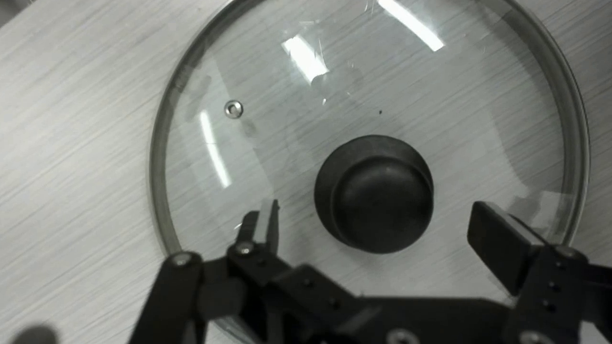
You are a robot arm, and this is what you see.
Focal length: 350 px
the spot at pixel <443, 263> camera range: 22.6 cm
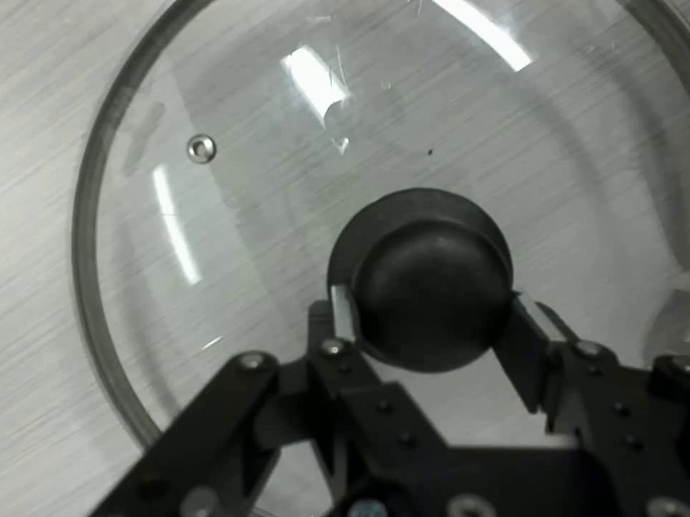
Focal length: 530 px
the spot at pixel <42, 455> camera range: 26.7 cm
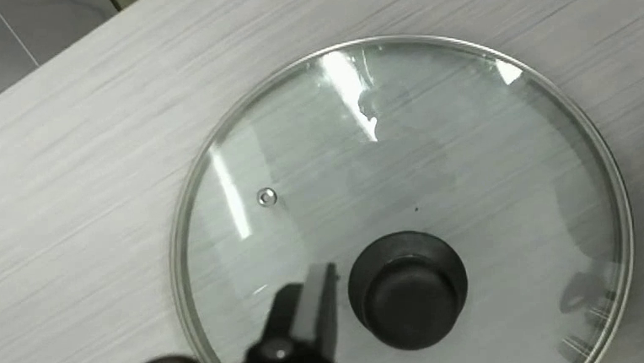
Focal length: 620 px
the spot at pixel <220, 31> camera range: 32.6 cm
